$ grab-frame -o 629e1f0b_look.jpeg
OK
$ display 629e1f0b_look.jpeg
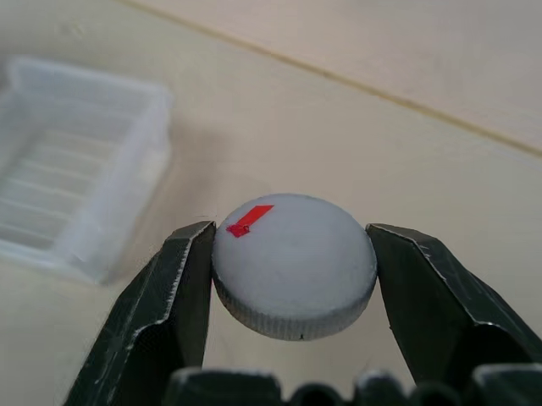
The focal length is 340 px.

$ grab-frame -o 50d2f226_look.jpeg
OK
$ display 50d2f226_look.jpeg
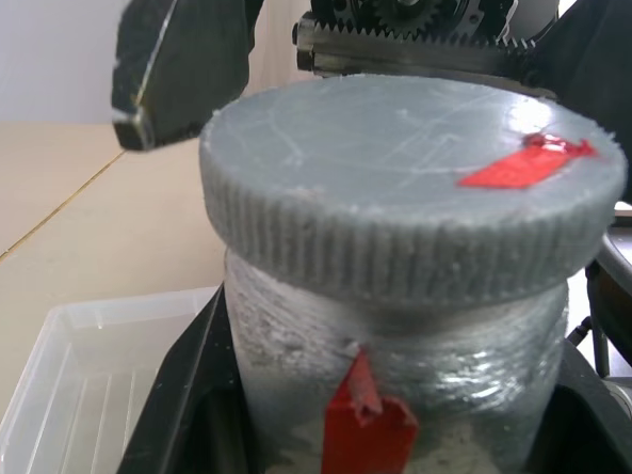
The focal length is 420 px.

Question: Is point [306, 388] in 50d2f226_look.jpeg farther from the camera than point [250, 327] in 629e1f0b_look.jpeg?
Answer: No

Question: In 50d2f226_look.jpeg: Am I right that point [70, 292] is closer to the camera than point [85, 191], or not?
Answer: Yes

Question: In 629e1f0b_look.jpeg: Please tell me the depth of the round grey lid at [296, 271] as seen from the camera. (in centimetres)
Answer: 8.4

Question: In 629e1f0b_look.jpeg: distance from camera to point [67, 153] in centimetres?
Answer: 19.3

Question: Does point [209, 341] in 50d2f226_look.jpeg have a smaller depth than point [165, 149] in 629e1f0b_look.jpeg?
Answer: Yes

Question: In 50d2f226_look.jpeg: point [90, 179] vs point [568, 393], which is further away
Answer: point [90, 179]

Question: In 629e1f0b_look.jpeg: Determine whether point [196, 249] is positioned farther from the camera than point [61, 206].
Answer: No

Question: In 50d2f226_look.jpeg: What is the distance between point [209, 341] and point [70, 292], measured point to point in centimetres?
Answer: 27.7

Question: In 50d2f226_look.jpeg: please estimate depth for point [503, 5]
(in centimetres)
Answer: 9.3

